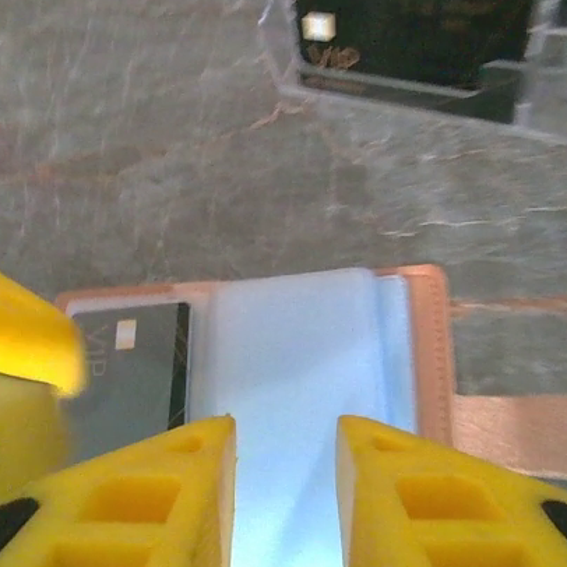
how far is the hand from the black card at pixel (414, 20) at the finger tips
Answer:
147 millimeters
